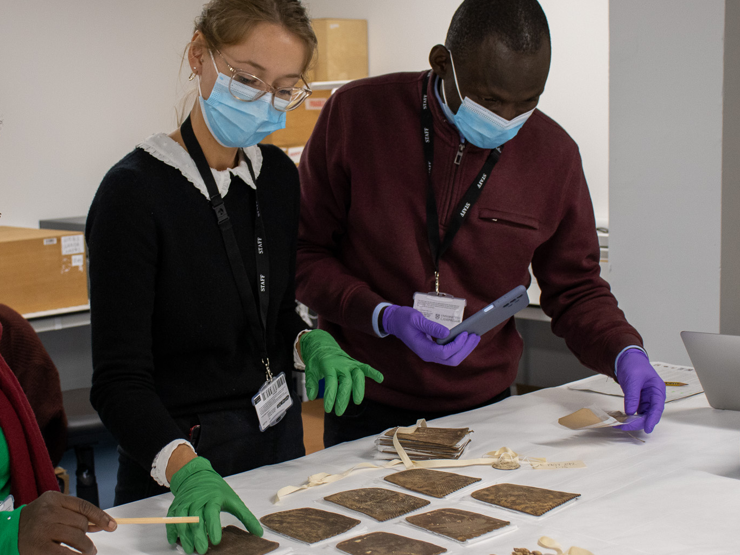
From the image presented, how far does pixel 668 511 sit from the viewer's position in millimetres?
1433

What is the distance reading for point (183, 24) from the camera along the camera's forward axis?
18.6 ft

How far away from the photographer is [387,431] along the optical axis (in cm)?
180

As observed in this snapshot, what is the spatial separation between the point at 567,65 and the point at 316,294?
11.1 ft

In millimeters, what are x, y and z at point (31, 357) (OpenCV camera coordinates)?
(-1024, 242, 2583)

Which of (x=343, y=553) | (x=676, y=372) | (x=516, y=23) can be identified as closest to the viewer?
(x=343, y=553)

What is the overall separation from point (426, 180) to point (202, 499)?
3.44 feet

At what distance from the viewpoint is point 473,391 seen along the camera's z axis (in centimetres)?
209

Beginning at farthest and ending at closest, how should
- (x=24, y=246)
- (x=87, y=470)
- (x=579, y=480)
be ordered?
(x=24, y=246), (x=87, y=470), (x=579, y=480)

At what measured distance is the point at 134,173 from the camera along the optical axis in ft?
5.15

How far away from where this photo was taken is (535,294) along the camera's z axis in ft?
15.0

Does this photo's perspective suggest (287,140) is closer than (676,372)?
No

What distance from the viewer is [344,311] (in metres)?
2.01

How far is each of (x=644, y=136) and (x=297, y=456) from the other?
5.84ft

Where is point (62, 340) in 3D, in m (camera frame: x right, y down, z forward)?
(-1.79, 0.37, 5.01)

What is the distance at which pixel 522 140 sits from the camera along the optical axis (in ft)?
7.05

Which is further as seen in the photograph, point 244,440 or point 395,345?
point 395,345

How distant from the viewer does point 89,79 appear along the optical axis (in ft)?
17.0

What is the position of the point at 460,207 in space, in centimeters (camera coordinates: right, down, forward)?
(21, -16, 205)

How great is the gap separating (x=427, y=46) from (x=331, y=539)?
4.71m

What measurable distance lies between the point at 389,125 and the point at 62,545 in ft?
4.28

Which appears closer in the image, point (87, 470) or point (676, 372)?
point (676, 372)

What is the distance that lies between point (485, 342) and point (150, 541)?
1027mm
